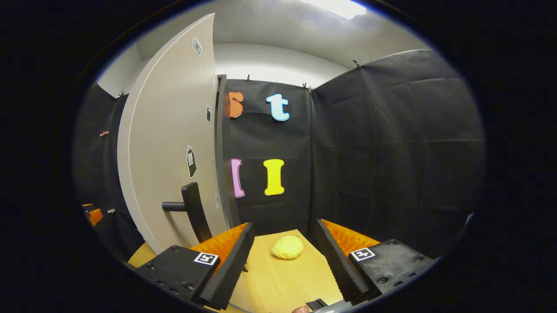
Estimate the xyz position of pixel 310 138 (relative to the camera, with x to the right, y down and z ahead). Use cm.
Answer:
(26.0, -20.1, 112.6)

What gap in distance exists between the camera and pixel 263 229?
3.233 ft

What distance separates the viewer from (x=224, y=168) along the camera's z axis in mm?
380

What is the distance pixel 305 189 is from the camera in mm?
1092

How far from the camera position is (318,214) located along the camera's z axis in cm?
100.3

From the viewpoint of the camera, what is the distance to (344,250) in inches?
3.00

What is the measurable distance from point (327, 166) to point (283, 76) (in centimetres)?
103.0

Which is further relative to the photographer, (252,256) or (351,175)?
(351,175)

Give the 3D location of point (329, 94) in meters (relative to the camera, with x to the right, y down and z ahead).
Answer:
(0.387, -0.577, 0.922)

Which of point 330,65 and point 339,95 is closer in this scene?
point 339,95

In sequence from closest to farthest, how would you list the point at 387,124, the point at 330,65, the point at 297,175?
the point at 387,124, the point at 297,175, the point at 330,65

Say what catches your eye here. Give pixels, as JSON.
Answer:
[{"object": "door", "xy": [169, 152]}]

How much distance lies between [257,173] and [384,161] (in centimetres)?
80.7

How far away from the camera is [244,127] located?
3.077 ft

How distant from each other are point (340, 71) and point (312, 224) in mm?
2258

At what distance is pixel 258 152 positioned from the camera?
0.978 meters

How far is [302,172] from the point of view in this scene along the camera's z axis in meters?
1.086

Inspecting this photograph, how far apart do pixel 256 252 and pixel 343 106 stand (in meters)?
1.151
